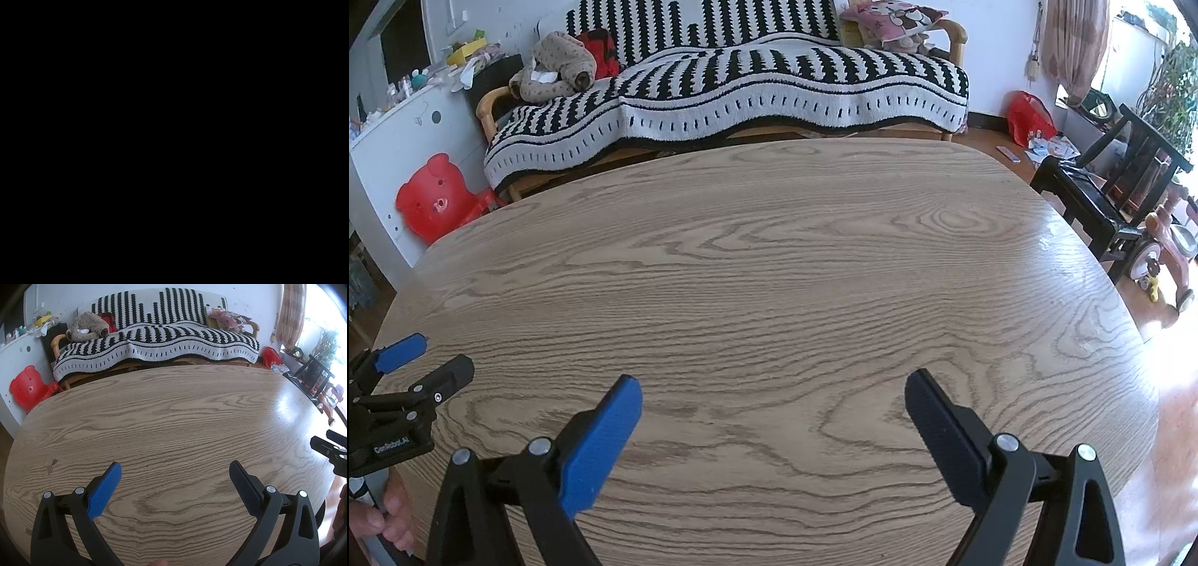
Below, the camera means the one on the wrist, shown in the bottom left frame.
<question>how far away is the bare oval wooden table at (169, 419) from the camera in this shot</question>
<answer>about 255 millimeters</answer>
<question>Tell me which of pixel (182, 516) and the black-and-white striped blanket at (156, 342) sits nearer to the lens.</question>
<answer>pixel (182, 516)</answer>
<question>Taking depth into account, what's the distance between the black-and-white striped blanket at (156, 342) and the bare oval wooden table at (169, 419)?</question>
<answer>about 684 millimeters</answer>
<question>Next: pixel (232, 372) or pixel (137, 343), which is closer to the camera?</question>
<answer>pixel (232, 372)</answer>
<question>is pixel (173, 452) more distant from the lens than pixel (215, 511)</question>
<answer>yes</answer>
